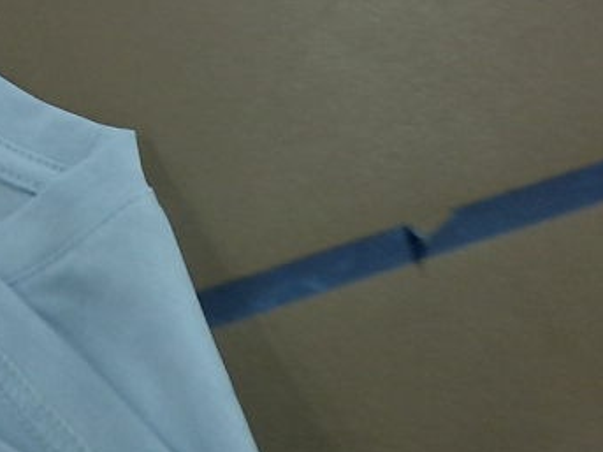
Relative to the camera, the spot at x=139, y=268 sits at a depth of 7.6 in.
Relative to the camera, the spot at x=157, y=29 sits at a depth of 8.9 in.
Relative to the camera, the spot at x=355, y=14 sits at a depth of 8.8 in.
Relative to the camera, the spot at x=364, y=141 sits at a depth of 8.3 in.
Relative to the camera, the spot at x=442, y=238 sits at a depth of 7.9 in.
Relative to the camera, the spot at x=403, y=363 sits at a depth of 7.4 in.
